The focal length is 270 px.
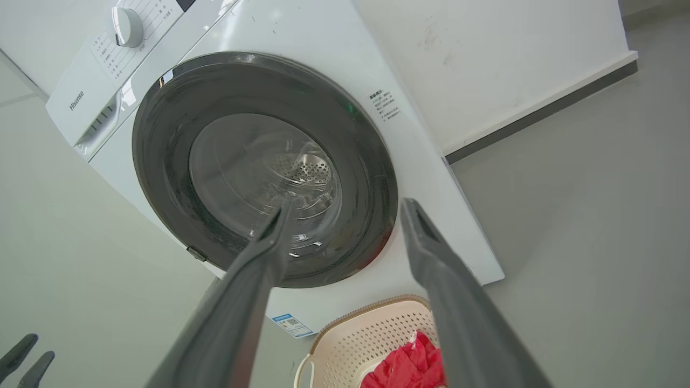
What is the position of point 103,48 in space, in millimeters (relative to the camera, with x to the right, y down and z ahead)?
(-393, -238, 420)

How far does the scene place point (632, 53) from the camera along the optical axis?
0.795m

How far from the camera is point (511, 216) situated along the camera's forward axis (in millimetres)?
732

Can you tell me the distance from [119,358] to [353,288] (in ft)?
3.375

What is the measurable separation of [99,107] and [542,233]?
98.1 cm

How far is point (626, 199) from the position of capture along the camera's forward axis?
0.570 m

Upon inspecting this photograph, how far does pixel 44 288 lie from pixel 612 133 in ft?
6.069

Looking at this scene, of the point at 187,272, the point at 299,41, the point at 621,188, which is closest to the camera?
the point at 299,41

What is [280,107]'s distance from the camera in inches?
15.71

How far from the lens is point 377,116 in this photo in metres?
0.412

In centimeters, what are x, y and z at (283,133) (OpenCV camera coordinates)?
(-10.7, -11.0, 49.0)

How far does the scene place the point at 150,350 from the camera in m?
1.082

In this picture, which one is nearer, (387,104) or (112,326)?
(387,104)

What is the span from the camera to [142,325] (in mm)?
1094

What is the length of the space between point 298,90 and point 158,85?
22.0 centimetres

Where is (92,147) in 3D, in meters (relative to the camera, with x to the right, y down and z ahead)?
(-0.498, -0.092, 0.517)

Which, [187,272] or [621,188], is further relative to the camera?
[187,272]

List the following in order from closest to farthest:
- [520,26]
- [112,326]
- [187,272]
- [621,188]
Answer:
[621,188] < [520,26] < [112,326] < [187,272]

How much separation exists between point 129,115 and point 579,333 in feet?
2.955

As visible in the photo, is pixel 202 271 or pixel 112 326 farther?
pixel 202 271

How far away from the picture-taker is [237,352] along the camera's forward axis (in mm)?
63

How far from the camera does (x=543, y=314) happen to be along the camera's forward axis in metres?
0.514

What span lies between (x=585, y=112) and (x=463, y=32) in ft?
1.586
